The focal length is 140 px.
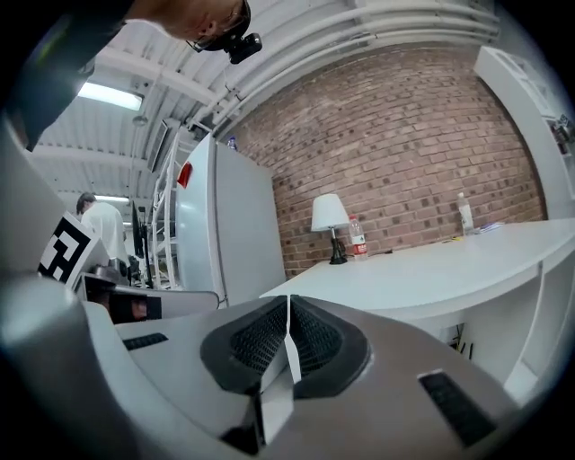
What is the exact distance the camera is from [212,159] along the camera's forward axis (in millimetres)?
593

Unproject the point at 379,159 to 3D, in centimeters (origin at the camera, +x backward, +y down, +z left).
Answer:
(-69.9, -42.0, -55.4)

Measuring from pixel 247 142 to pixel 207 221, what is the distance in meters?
1.218

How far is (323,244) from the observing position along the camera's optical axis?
0.879 m

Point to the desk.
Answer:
[432, 269]

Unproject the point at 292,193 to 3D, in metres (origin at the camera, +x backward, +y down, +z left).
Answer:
(-1.015, -0.259, -0.022)

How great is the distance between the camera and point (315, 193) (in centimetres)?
91.9

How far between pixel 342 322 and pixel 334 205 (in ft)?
2.152

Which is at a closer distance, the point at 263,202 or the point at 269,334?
the point at 269,334

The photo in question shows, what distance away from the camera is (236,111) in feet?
4.617

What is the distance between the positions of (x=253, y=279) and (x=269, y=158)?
1.012 m

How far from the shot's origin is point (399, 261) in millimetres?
438

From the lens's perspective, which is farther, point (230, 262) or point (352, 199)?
point (352, 199)

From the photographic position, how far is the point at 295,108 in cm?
102.3

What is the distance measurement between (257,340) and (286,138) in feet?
4.269

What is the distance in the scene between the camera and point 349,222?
0.651 meters

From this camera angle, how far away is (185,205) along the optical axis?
67.8cm

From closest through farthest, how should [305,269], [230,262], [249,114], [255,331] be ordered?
[255,331] → [230,262] → [305,269] → [249,114]
